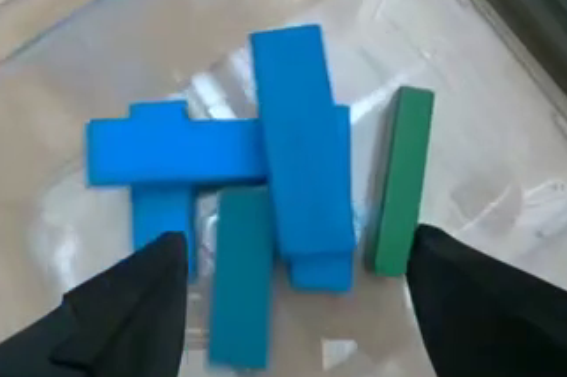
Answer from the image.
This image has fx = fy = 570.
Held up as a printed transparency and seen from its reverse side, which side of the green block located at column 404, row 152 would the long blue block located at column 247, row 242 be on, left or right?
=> right
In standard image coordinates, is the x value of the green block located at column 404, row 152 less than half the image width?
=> no
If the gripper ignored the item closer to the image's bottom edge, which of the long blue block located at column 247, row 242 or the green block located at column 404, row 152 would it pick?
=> the green block
